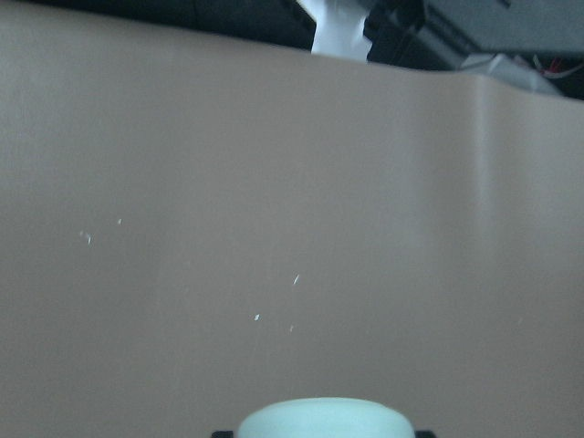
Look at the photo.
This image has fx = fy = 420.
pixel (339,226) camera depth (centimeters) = 38.9
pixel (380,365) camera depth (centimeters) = 35.2
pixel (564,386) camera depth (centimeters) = 37.0
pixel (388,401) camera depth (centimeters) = 34.3
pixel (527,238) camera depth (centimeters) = 41.4
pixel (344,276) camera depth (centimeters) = 37.3
